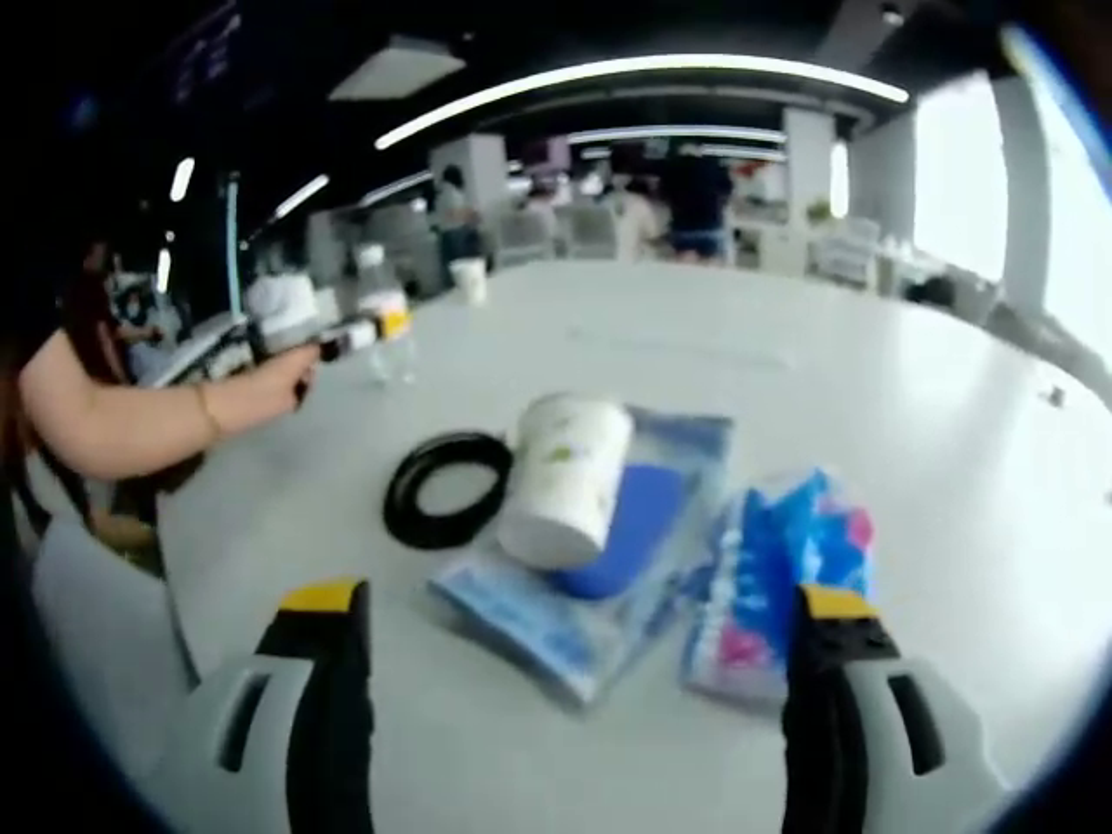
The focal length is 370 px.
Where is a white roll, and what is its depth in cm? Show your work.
Position in the image: (574, 443)
Edges: (545, 568), (583, 398)
Span in pixels = sqrt((583 - 545)^2 + (568 - 398)^2) = 174 px
True span ≈ 9.4 cm
Depth = focal length * true span / span in pixels = 370 * 9.4 / 174 = 20.0 cm
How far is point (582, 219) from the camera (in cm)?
237.4
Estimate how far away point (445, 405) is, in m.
0.38
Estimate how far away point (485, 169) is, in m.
4.82
